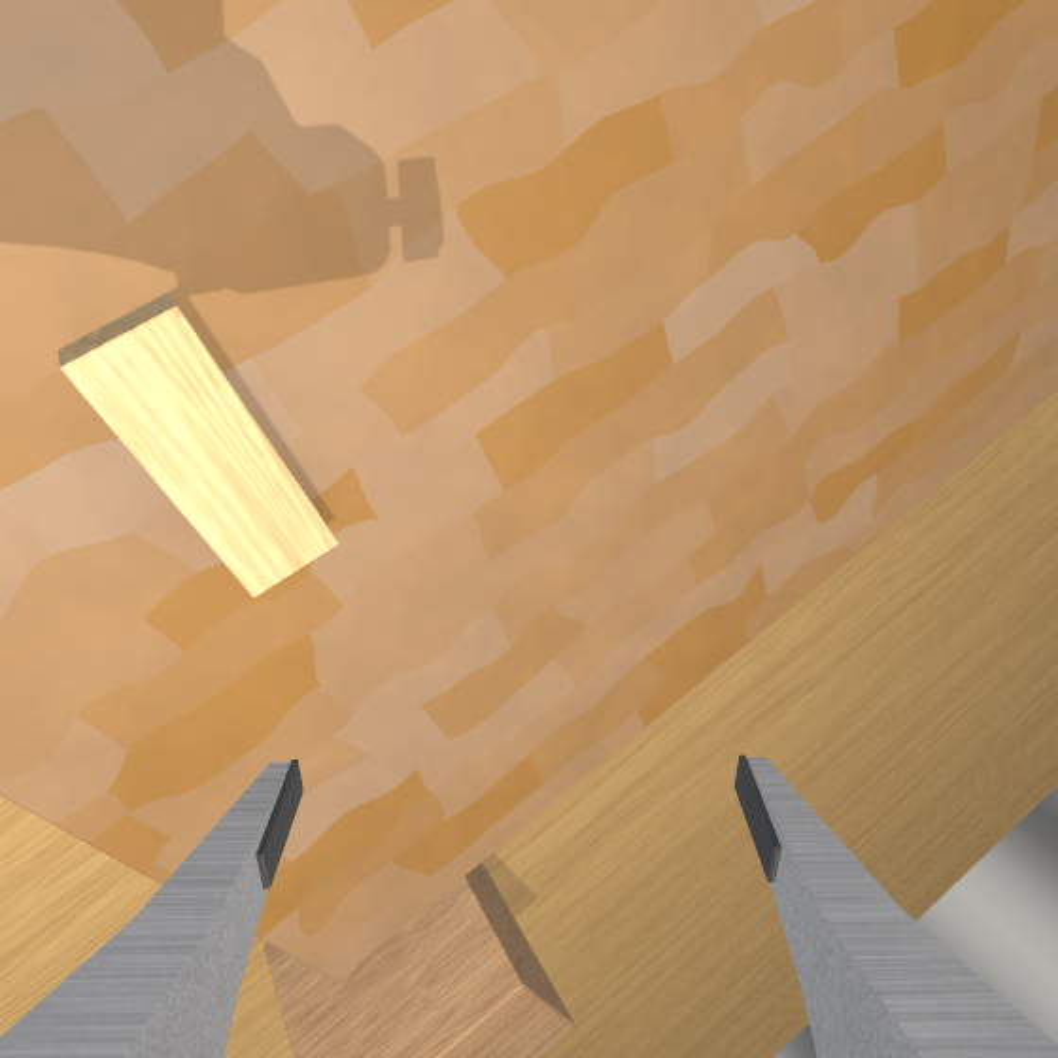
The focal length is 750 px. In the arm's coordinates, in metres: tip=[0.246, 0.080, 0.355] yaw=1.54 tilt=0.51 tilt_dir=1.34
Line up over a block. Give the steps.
Block: at (199, 443)
Spot straight below the gripper: (207, 325)
Offset right in the image ~ -0.017 m
Offset up in the image ~ -0.043 m
Image right, in the arm's axes = (cos(yaw), sin(yaw)) = (cos(1.54), sin(1.54)) = (0.031, 1.000)
Image up, in the arm's axes = (-sin(yaw), cos(yaw)) = (-1.000, 0.031)
Move = offset right * image right + offset up * image up = -0.017 * (0.031, 1.000) + (-0.043) * (-1.000, 0.031) = (0.042, -0.018) m
Goal = tip + move = (0.246, 0.080) + (0.042, -0.018) = (0.288, 0.062) m
Distance to move = sqrt(0.042**2 + (-0.018)**2) = 0.046 m
Already lined up (within 0.02 m)? 0.046 >= 0.02, so no
